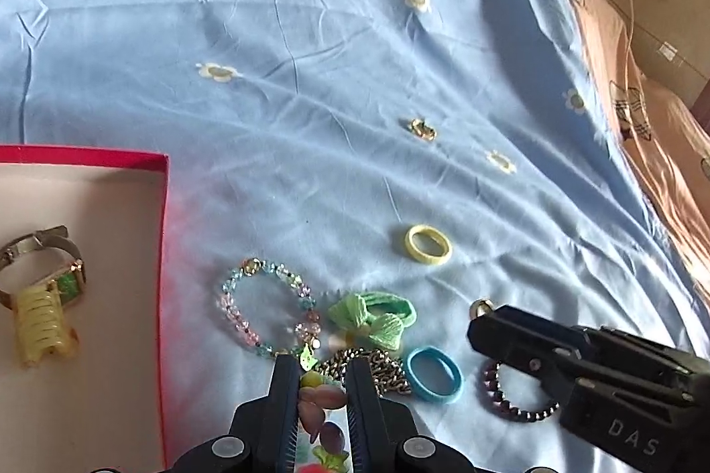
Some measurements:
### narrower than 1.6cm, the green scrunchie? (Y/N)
N.

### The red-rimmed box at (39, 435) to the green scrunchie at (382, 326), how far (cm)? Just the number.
19.2

